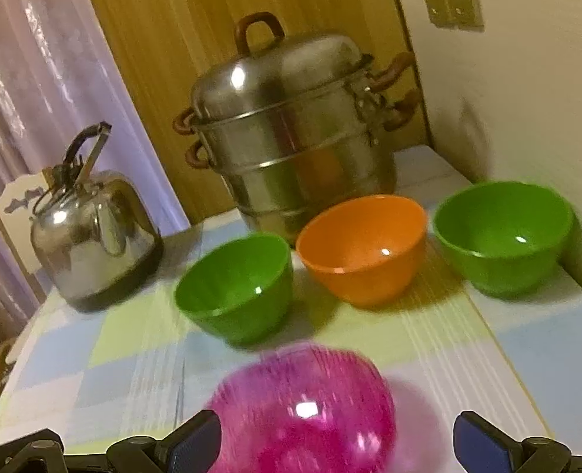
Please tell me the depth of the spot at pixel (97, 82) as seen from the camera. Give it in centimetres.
around 150.9 cm
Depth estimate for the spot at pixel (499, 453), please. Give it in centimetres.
around 8.4 cm
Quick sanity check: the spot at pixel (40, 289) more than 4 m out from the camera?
nope
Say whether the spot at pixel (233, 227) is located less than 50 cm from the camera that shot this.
nope
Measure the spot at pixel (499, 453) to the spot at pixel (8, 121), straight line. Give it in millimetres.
around 1926 mm
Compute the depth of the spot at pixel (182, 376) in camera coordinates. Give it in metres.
around 0.495 m
